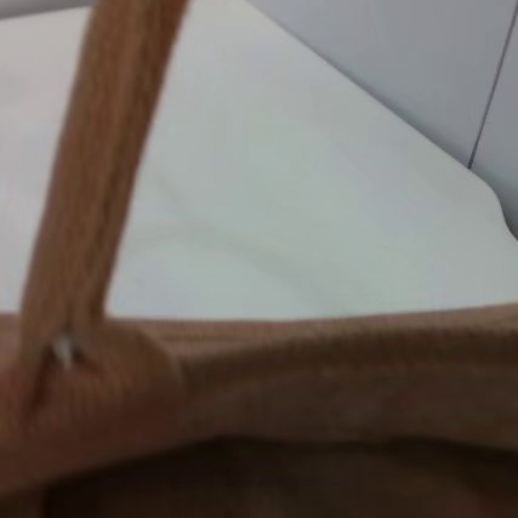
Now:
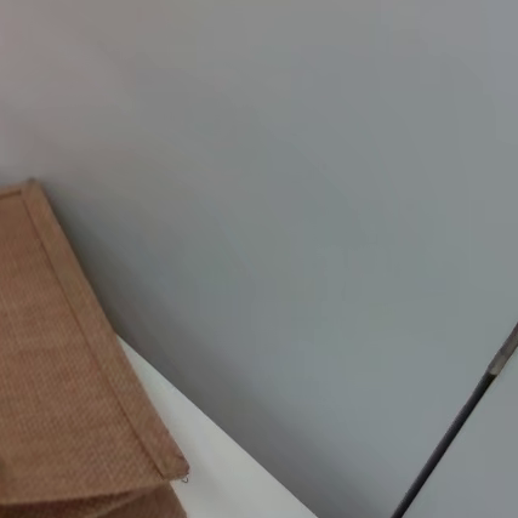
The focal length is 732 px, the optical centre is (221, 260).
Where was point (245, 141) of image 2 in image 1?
out of view
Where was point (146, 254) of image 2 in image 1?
out of view
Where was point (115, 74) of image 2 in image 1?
out of view
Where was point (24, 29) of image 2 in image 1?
out of view
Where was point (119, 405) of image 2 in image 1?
out of view
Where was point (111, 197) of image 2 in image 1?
out of view
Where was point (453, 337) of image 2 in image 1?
out of view
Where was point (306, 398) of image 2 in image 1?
out of view
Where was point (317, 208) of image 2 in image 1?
out of view
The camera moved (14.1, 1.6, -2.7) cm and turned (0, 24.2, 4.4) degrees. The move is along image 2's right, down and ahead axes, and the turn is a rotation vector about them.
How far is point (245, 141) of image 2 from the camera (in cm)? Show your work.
Match in image 1: out of view, so can't triangulate
Depth ≈ 35.8 cm
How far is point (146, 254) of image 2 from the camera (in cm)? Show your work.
Match in image 1: out of view, so can't triangulate
Depth ≈ 44.2 cm
